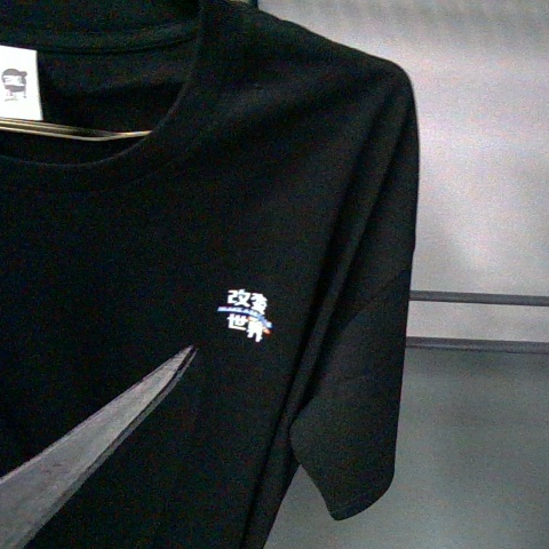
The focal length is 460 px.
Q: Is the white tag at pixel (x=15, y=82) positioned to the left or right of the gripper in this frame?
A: left
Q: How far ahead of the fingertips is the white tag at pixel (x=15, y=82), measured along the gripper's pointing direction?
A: 18.5 cm
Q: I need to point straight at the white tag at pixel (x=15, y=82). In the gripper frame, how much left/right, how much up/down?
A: 18.5 cm left, 3.8 cm up
